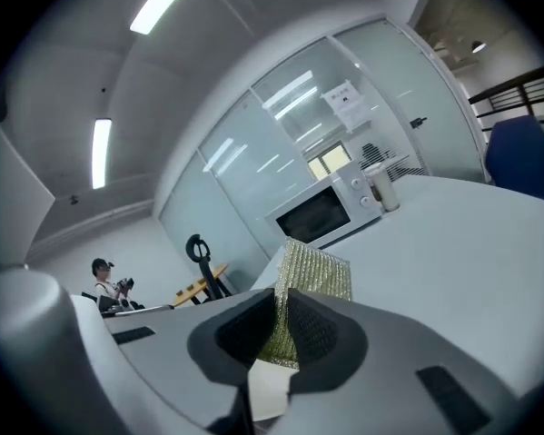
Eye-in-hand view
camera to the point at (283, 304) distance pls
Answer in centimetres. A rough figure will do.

About 11 centimetres

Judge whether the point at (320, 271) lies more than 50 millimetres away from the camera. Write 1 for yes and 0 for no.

1

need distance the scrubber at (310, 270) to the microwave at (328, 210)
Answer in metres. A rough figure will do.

About 0.41 metres

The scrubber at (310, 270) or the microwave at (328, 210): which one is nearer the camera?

The scrubber

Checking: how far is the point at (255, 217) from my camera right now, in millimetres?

About 1726 millimetres

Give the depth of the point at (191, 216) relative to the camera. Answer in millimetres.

About 2263 millimetres

